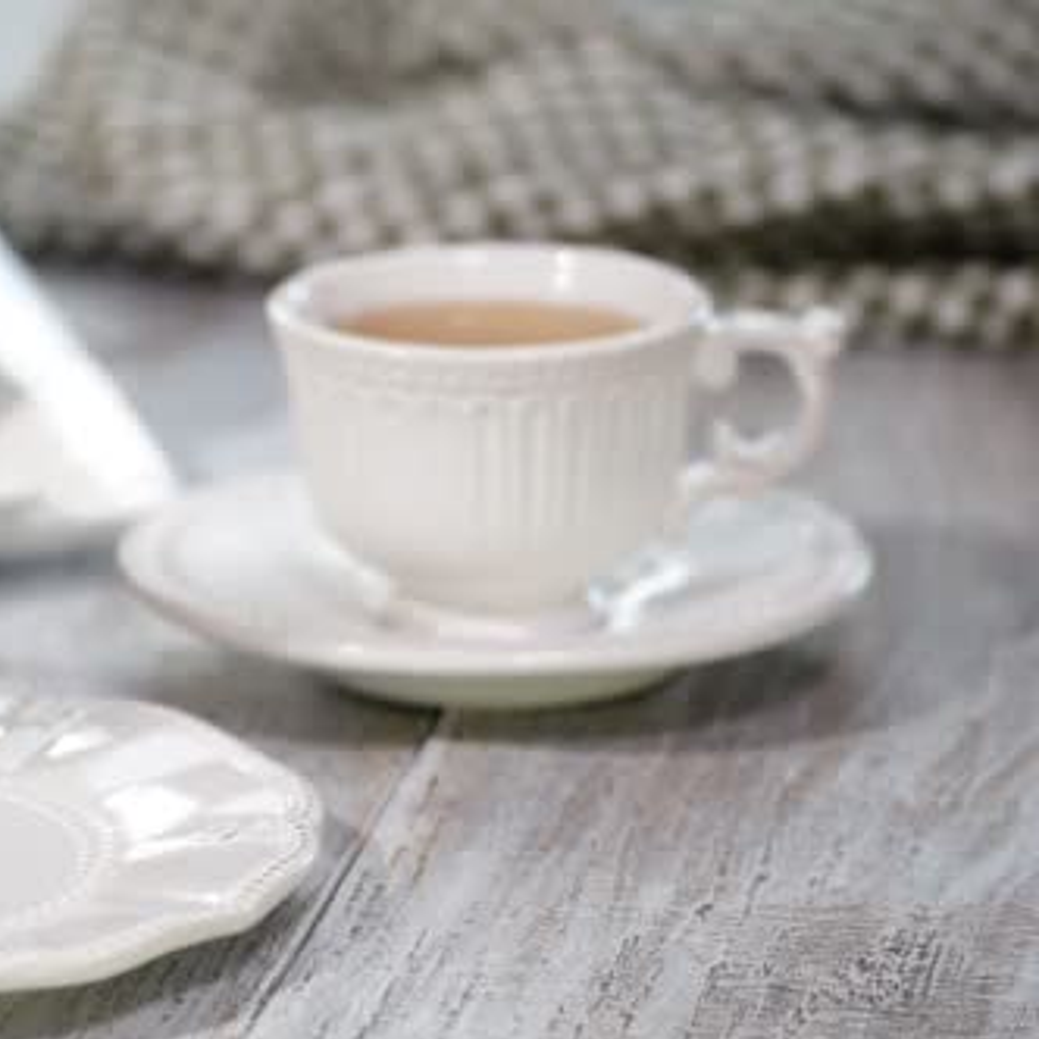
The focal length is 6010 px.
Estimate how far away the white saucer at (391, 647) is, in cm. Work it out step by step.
Opposite edges: (116, 553), (872, 582)
Physical size ≈ 15.6 cm
Size in the image = √((872 - 116)² + (582 - 553)²) = 757 px
Depth = focal length × physical size / size in the image = 6010 × 15.6 / 757 = 123.9 cm
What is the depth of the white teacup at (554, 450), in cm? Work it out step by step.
Opposite edges: (268, 324), (847, 324)
Physical size ≈ 11.8 cm
Size in the image = 847 - 268 = 579 px
Depth = focal length × physical size / size in the image = 6010 × 11.8 / 579 = 122.5 cm
